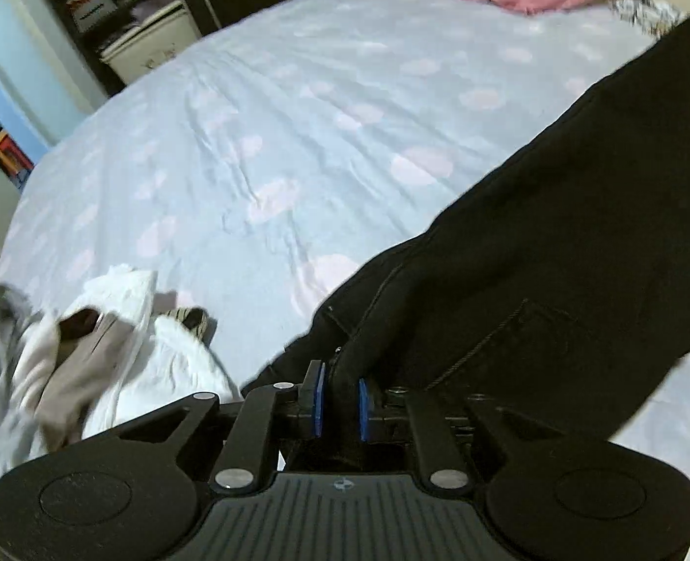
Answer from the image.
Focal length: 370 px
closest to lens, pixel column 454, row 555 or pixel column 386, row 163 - pixel column 454, row 555
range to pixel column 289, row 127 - 50 cm
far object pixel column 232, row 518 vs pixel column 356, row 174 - pixel column 356, row 174
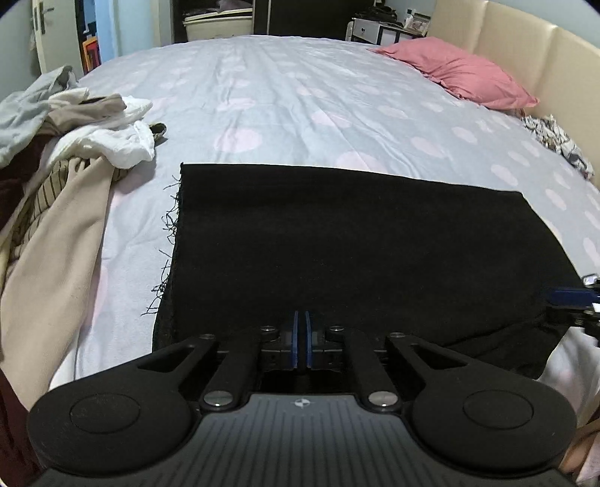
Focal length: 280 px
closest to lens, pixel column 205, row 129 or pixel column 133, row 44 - pixel column 205, row 129
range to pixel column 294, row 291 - 17 cm
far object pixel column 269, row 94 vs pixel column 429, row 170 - pixel column 269, row 94
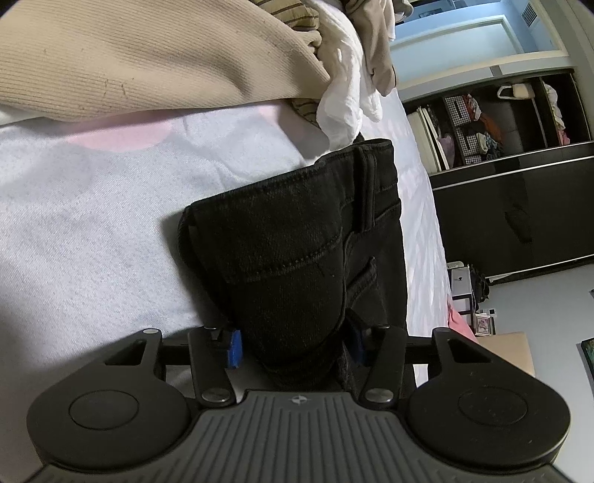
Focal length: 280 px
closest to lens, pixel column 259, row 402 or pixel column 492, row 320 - pixel column 259, row 402
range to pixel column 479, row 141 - 190 cm
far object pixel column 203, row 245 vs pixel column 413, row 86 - pixel column 413, row 86
